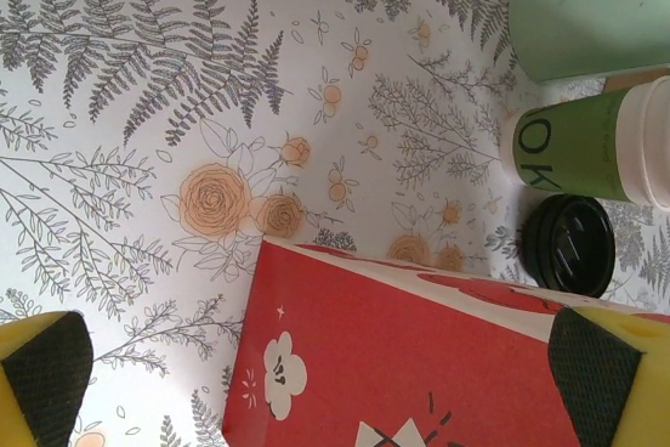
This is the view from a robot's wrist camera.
need to line the fingers up with the black lid located at (568, 245), which way, left or right?
Answer:
right
Tell me how much farther the gripper must advance to line up with the black lid located at (568, 245). [centimeters] A rough figure will do.
Answer:
26
